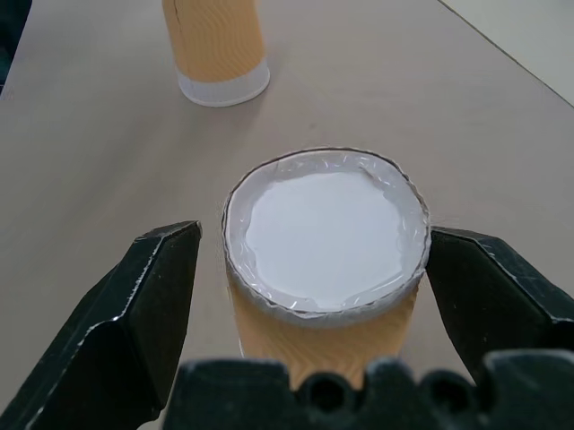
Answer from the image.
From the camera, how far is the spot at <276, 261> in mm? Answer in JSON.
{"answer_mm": 83}
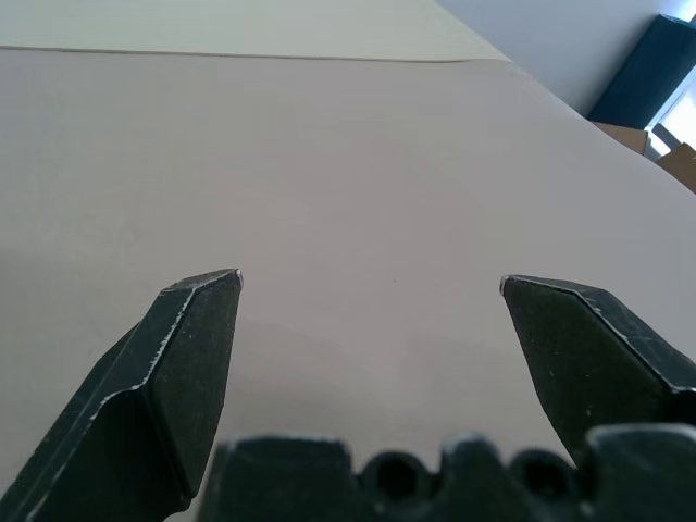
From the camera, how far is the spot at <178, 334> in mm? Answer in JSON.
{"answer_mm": 65}
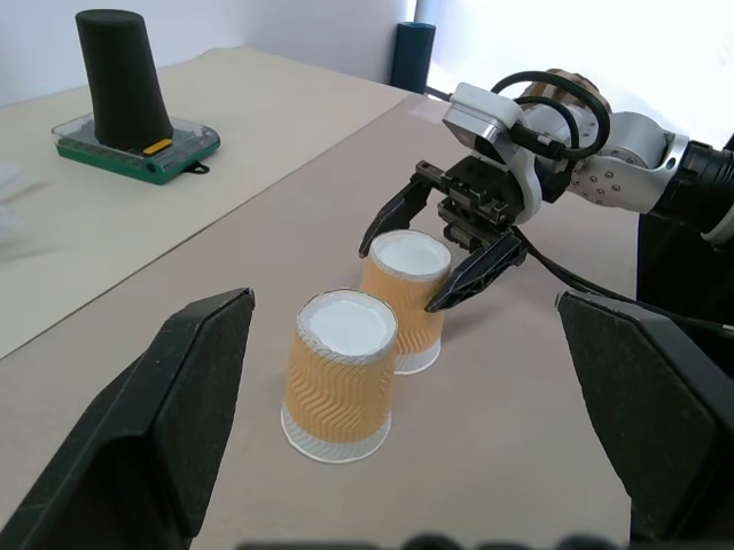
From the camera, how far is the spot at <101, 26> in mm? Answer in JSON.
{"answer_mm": 428}
